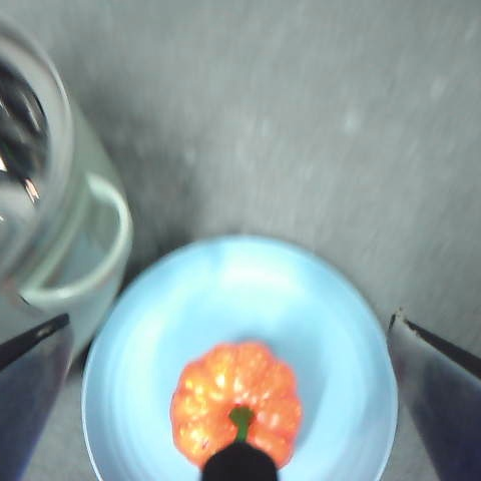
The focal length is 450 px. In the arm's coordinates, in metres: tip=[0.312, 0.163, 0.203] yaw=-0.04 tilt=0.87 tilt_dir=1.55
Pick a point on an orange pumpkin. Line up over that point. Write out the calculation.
Orange pumpkin: at (236, 405)
Where the gripper would land: (234, 400)
Offset right in the picture ≈ 0.001 m
Offset up in the picture ≈ -0.002 m
Picture right, in the arm's axes = (cos(yaw), sin(yaw)) = (cos(-0.04), sin(-0.04)) = (0.999, -0.040)
Picture up, in the arm's axes = (-sin(yaw), cos(yaw)) = (0.040, 0.999)
Move = offset right * picture right + offset up * picture up = 0.001 * (0.999, -0.040) + (-0.002) * (0.040, 0.999) = (0.001, -0.002) m
Goal = tip + move = (0.312, 0.163) + (0.001, -0.002) = (0.313, 0.161) m
Distance to move = sqrt(0.001^2 + (-0.002)^2) = 0.002 m
Lined up before the move (within 0.02 m)? 0.002 < 0.02, so yes
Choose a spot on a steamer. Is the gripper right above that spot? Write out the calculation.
Steamer: at (74, 251)
Where the gripper would land: (234, 400)
Offset right in the picture ≈ -0.085 m
Offset up in the picture ≈ 0.067 m
Picture right, in the arm's axes = (cos(yaw), sin(yaw)) = (cos(-0.04), sin(-0.04)) = (0.999, -0.040)
Picture up, in the arm's axes = (-sin(yaw), cos(yaw)) = (0.040, 0.999)
Move = offset right * picture right + offset up * picture up = -0.085 * (0.999, -0.040) + 0.067 * (0.040, 0.999) = (-0.082, 0.070) m
Goal = tip + move = (0.312, 0.163) + (-0.082, 0.070) = (0.230, 0.233) m
Distance to move = sqrt((-0.082)^2 + 0.070^2) = 0.108 m
Lined up (within 0.02 m)? 0.108 >= 0.02, so no
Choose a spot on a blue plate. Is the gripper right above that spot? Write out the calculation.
Blue plate: at (145, 382)
Where the gripper would land: (234, 400)
Offset right in the picture ≈ -0.062 m
Offset up in the picture ≈ 0.021 m
Picture right, in the arm's axes = (cos(yaw), sin(yaw)) = (cos(-0.04), sin(-0.04)) = (0.999, -0.040)
Picture up, in the arm's axes = (-sin(yaw), cos(yaw)) = (0.040, 0.999)
Move = offset right * picture right + offset up * picture up = -0.062 * (0.999, -0.040) + 0.021 * (0.040, 0.999) = (-0.061, 0.023) m
Goal = tip + move = (0.312, 0.163) + (-0.061, 0.023) = (0.251, 0.186) m
Distance to move = sqrt((-0.061)^2 + 0.023^2) = 0.065 m
Lined up (within 0.02 m)? 0.065 >= 0.02, so no
